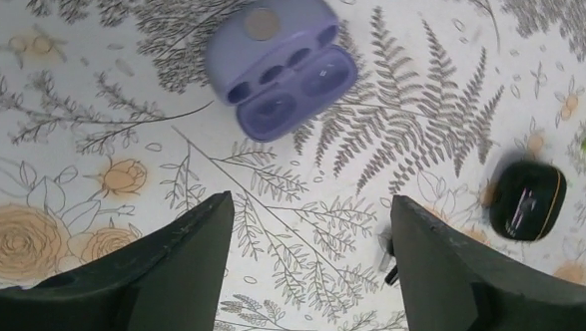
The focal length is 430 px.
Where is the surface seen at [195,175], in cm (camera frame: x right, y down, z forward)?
(-4.9, 0.5, 21.9)

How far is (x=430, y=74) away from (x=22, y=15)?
19.8 centimetres

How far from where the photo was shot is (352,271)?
26.1 centimetres

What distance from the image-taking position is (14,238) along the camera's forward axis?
0.675 ft

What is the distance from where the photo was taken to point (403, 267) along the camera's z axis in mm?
135

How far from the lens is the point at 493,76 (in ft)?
0.808

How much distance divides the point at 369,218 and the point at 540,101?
133 millimetres

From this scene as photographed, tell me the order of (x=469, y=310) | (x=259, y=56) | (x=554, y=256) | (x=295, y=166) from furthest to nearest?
(x=554, y=256) → (x=295, y=166) → (x=259, y=56) → (x=469, y=310)

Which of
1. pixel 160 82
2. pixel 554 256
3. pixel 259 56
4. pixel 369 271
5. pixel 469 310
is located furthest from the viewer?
pixel 554 256

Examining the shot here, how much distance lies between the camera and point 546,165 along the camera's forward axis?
0.258 meters

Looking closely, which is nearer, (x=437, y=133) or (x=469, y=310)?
(x=469, y=310)

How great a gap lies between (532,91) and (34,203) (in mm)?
281

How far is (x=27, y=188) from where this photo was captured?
20.1 cm

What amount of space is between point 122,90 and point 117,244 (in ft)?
0.253

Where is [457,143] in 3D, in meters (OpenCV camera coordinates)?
(0.100, -0.014, 0.254)

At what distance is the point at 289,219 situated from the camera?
240 mm

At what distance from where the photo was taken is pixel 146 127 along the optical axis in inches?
8.09

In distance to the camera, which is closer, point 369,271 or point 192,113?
point 192,113

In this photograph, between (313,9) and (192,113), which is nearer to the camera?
(313,9)

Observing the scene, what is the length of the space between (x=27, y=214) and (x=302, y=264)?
0.141 metres

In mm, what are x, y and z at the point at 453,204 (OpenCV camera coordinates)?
(102, 25, 266)

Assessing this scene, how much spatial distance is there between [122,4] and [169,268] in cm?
14.2

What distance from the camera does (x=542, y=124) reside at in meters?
0.266
